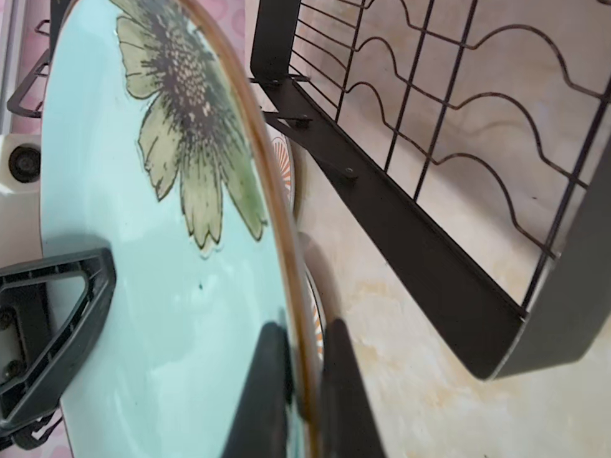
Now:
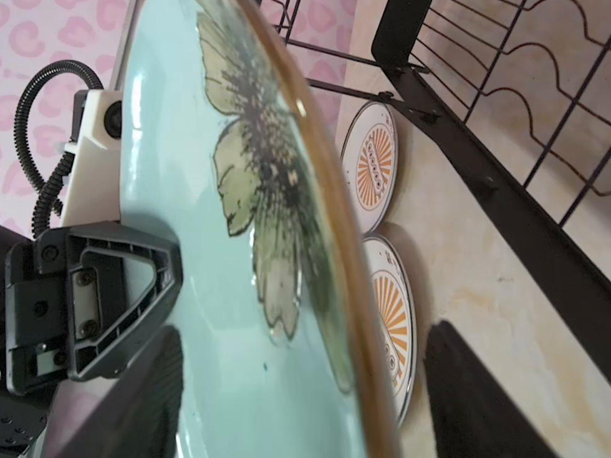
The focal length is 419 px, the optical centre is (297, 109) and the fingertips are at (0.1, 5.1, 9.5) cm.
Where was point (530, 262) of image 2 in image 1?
[380, 237]
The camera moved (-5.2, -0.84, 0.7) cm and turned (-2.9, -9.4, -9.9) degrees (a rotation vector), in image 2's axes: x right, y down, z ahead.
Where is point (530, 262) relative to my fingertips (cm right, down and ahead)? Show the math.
Same point in image 1: (380, 237)
Lens distortion: small
Corrected for the turn = (380, 237) rotated by (2.9, 9.4, 9.9) degrees = (430, 238)
Shift in x = 430 − 530 = -100 px
Pixels from centre = 430 − 297 = 133 px
Depth = (focal length × move right − pixels from centre × move ahead) / shift = (419 × (-5.2) − 133 × 0.7) / (-100) = (-2178.8 − 93.1) / (-100) = -2271.9 / (-100) = 22.7 cm
Right of the camera ≈ 12.7 cm
Down from the camera ≈ 7.7 cm
Offset = (right, down, depth) − fingertips = (12.7, 7.7, 22.7) − (0.1, 5.1, 9.5) = (12.6, 2.6, 13.2) cm
Between the fingers? no
